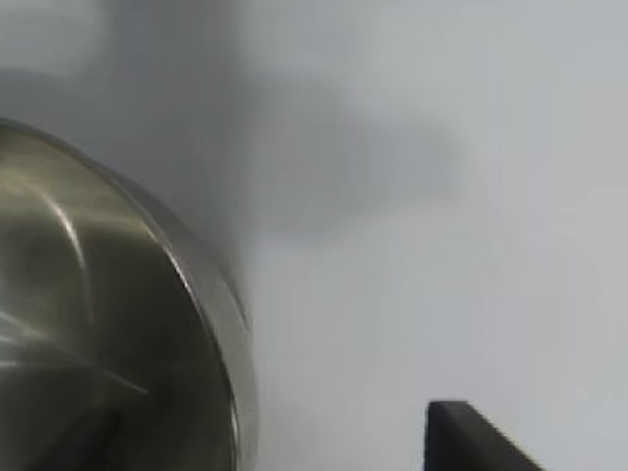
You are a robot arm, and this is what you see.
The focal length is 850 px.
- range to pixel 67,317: 348 mm
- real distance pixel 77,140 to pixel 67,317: 74 mm
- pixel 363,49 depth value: 325 mm
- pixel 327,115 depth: 329 mm
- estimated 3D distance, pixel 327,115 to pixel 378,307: 76 mm
